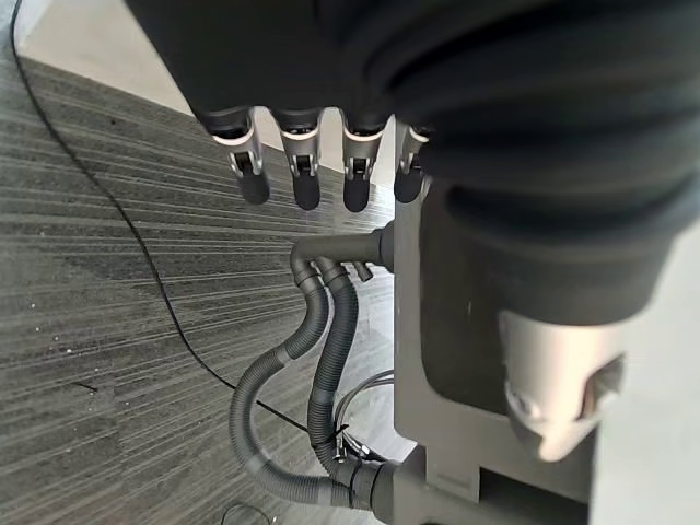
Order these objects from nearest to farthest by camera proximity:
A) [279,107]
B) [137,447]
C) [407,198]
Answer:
[279,107]
[407,198]
[137,447]

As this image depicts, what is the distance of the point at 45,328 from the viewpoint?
1.710 ft

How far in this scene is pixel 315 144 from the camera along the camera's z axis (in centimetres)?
14.3

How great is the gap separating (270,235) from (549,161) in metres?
0.874

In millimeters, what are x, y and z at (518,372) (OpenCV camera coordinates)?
(36, 20, 75)

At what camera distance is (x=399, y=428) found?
0.284 metres

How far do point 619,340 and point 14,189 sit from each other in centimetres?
69.8

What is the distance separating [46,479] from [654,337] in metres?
0.775

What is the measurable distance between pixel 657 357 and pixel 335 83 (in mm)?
130

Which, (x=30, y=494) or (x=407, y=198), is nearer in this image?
(x=407, y=198)

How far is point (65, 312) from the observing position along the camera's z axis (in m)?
0.541

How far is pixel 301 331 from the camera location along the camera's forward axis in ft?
1.757

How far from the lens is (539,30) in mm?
42

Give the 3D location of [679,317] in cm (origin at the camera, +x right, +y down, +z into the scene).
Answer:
(10.4, 1.1, 10.9)

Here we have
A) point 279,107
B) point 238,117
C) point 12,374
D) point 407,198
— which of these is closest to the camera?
point 279,107

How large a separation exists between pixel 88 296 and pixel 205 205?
278 mm

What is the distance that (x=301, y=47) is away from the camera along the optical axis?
0.059 meters

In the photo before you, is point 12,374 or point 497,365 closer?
point 497,365

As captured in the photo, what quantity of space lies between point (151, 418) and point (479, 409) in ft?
2.178

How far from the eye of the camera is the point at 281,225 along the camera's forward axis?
35.62 inches

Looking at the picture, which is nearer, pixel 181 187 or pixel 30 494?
pixel 30 494

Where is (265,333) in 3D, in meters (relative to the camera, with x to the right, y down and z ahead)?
(-0.238, 0.130, 0.883)

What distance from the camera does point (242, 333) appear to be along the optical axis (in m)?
0.824
